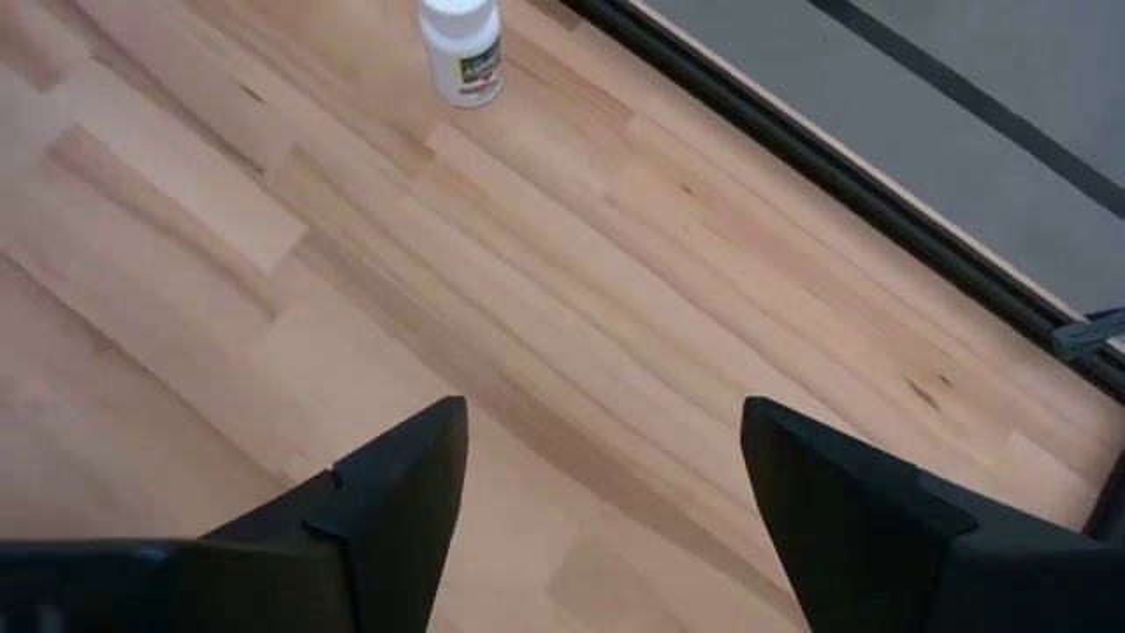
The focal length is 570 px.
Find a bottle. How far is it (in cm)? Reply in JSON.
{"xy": [459, 58], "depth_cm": 35.9}
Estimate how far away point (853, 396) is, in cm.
39.4
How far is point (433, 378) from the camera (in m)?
0.374
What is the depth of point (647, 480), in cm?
37.2
